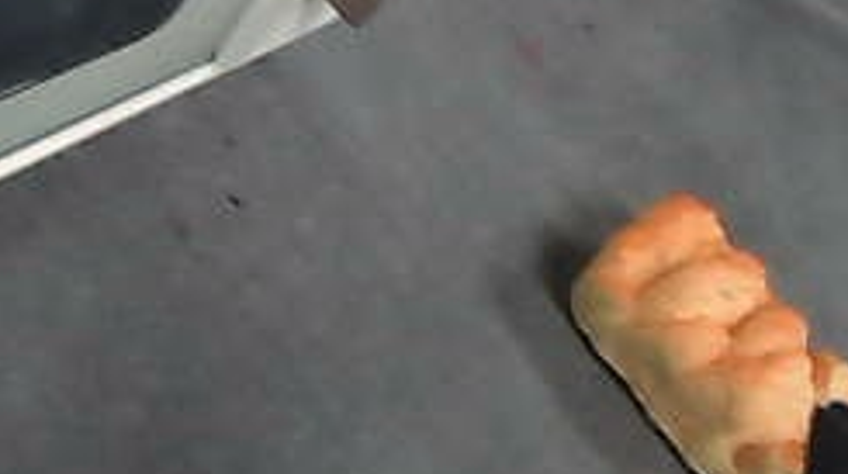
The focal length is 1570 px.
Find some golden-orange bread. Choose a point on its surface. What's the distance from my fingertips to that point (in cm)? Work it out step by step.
Where the fingertips would meet: at (249, 459), depth ≈ 12.3 cm
Golden-orange bread: at (676, 306), depth ≈ 49.7 cm
Ahead = object depth − fingertip depth = 49.7 − 12.3 = 37.4 cm
Right of the fingertips ≈ 13.8 cm
Down from the fingertips ≈ 4.1 cm
Straight-line distance = √(ahead² + right² + down²) = √(37.4² + 13.8² + 4.1²) = 40.1 cm
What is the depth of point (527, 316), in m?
0.523
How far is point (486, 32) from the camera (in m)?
0.602
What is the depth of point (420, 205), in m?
0.534
